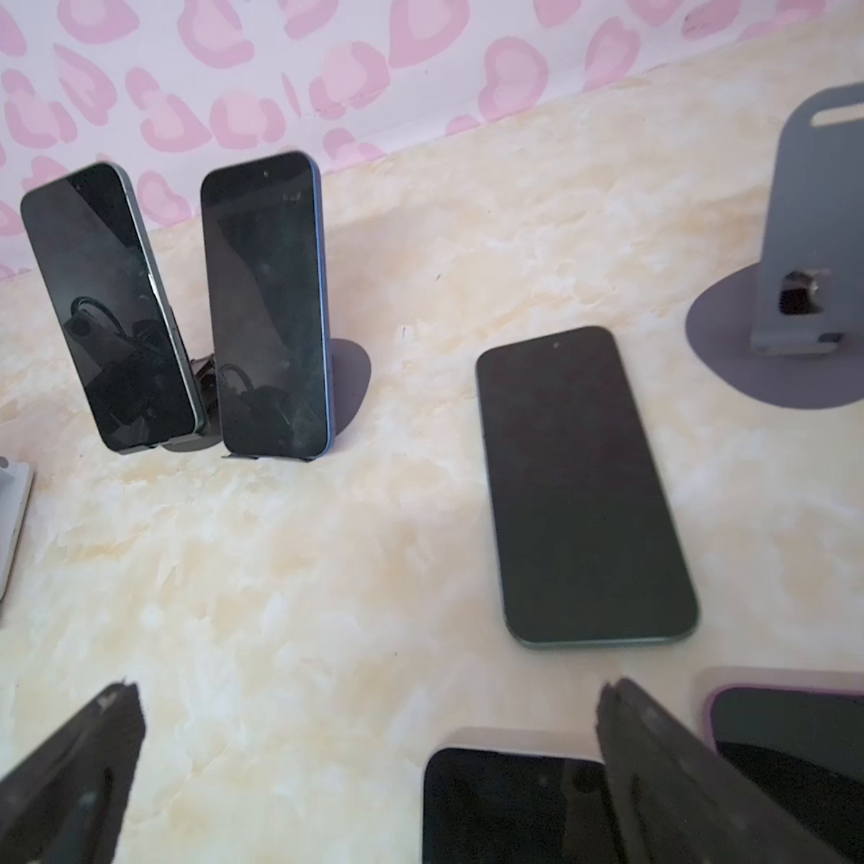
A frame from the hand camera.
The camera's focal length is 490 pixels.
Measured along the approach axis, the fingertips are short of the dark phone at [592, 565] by 9.1cm.
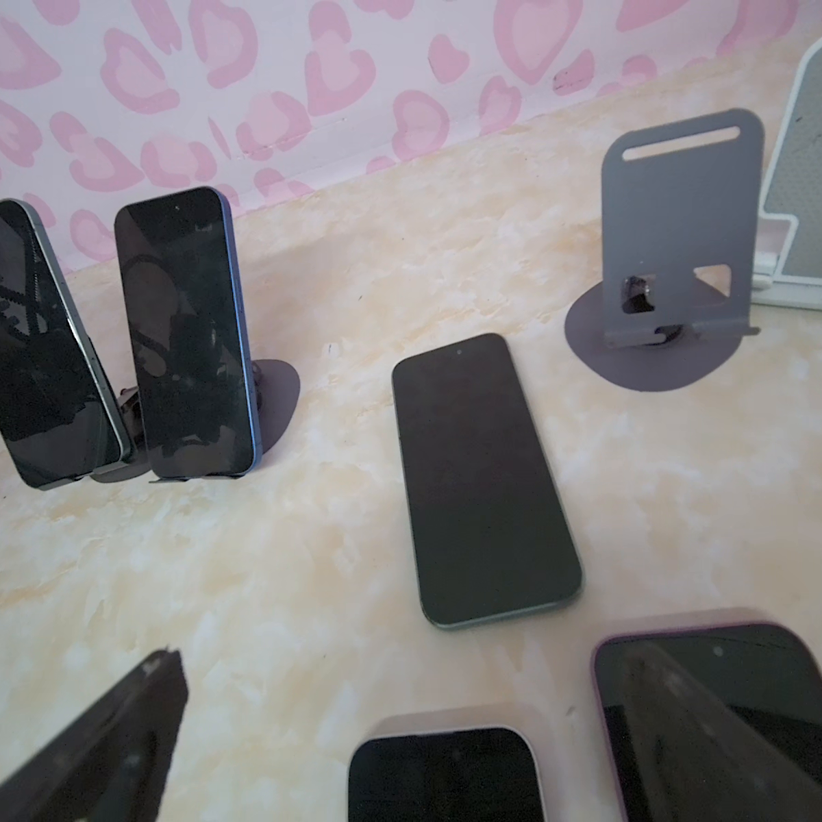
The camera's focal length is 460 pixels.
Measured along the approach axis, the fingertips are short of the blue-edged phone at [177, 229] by 20.5cm.
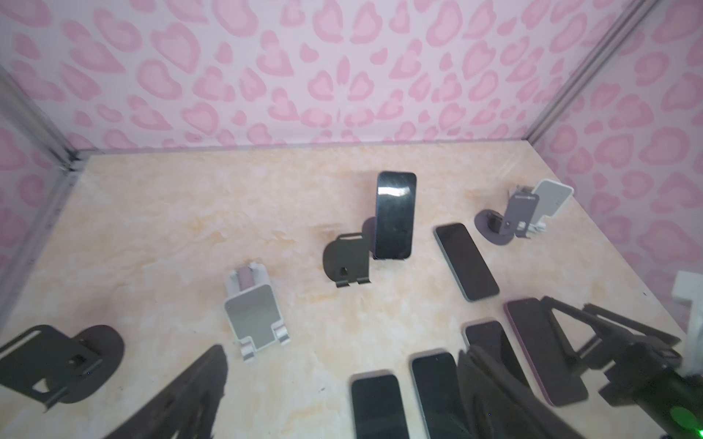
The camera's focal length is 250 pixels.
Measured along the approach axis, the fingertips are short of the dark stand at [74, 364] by 12.9cm.
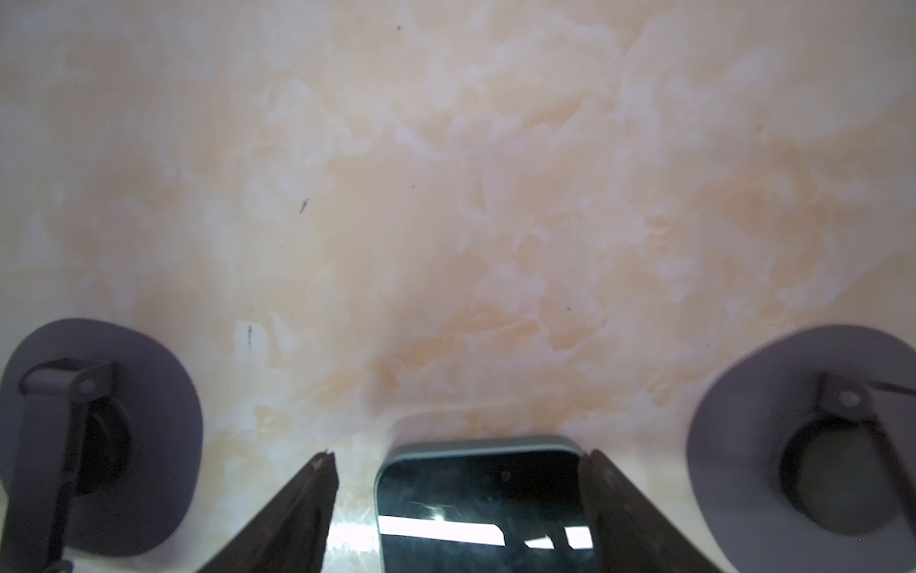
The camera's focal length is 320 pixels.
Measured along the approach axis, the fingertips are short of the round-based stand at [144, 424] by 2.3cm.
